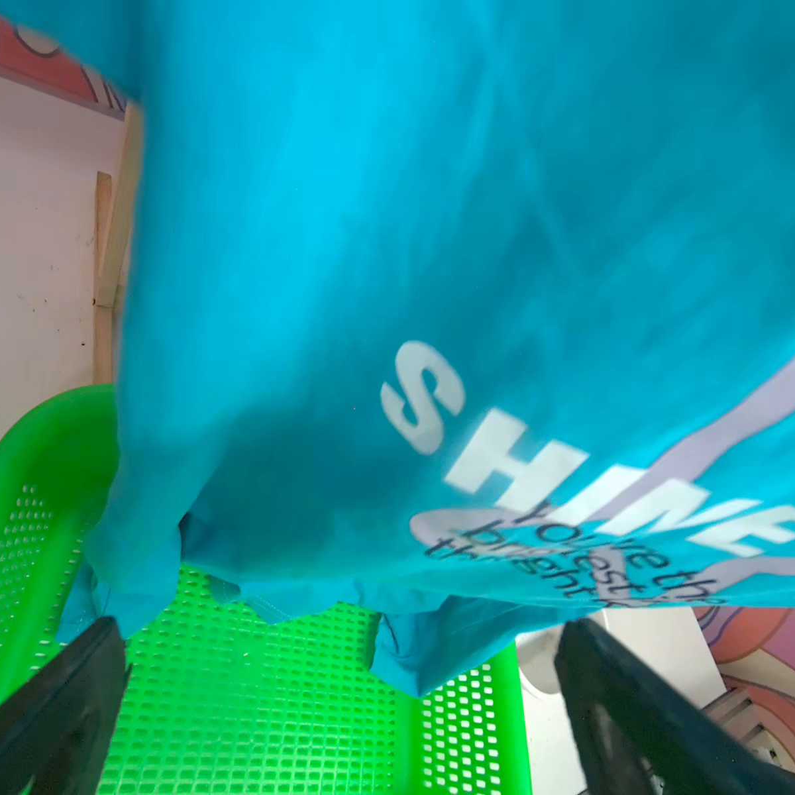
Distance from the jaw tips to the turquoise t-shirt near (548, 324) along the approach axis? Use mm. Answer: 15
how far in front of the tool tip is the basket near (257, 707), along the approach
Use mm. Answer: 129
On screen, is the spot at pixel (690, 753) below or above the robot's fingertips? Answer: below
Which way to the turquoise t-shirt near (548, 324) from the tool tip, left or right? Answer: right
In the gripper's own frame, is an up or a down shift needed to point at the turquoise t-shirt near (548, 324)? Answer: up
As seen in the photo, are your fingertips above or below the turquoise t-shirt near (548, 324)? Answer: below
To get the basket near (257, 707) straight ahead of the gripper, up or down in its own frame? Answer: down
